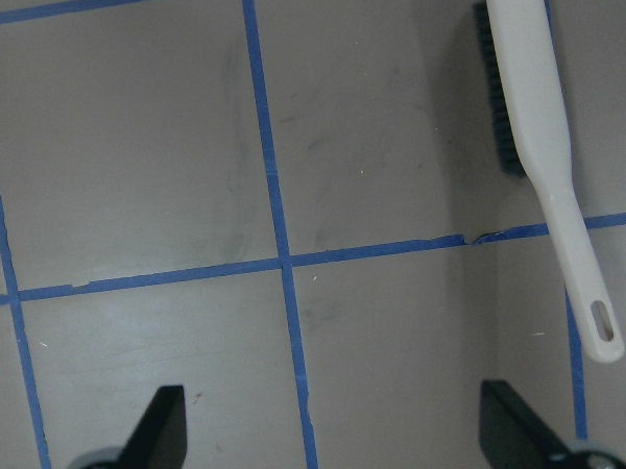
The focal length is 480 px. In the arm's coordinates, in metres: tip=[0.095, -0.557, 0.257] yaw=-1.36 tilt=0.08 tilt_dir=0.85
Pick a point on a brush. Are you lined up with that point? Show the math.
Brush: pixel (532, 134)
Going straight down, the gripper lands at: (323, 277)
Offset right in the image: about 0.153 m
Offset up in the image: about 0.111 m
Image right, in the arm's axes = (cos(yaw), sin(yaw)) = (cos(-1.36), sin(-1.36)) = (0.209, -0.978)
Image up, in the arm's axes = (-sin(yaw), cos(yaw)) = (0.978, 0.209)
Move = offset right * image right + offset up * image up = 0.153 * (0.209, -0.978) + 0.111 * (0.978, 0.209) = (0.141, -0.126) m
Goal = tip + move = (0.095, -0.557) + (0.141, -0.126) = (0.236, -0.683) m
Distance to move = sqrt(0.141^2 + (-0.126)^2) = 0.189 m
Lined up (within 0.02 m)? 0.189 >= 0.02, so no
